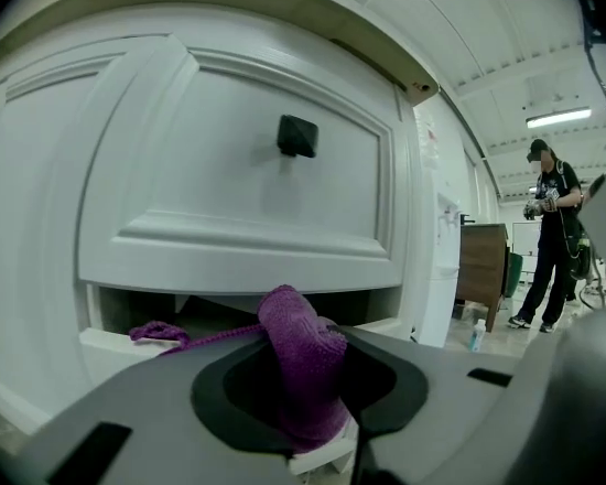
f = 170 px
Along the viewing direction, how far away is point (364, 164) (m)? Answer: 0.155
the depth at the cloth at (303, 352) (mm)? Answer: 71
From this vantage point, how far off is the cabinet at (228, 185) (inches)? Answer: 4.0
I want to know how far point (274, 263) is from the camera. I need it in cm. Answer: 11.0
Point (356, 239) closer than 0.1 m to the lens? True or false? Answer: False.
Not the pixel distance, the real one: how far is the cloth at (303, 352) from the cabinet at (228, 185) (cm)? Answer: 10.7
